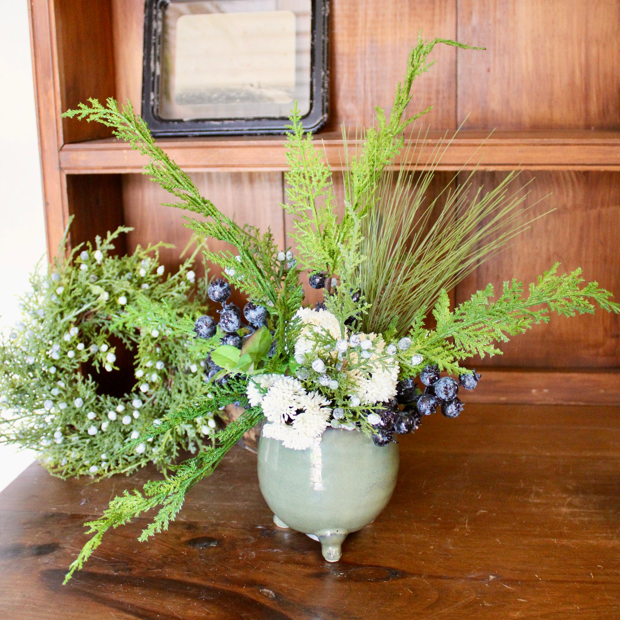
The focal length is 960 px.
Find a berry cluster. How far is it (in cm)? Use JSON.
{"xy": [420, 403], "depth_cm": 85.7}
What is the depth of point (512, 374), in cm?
120.4
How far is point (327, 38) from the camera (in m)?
1.107
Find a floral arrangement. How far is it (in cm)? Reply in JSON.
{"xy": [356, 306], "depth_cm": 85.1}
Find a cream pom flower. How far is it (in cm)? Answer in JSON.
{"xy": [302, 423], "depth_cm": 82.3}
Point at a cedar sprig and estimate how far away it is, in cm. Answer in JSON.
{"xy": [164, 491], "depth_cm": 80.6}
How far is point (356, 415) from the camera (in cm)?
84.1
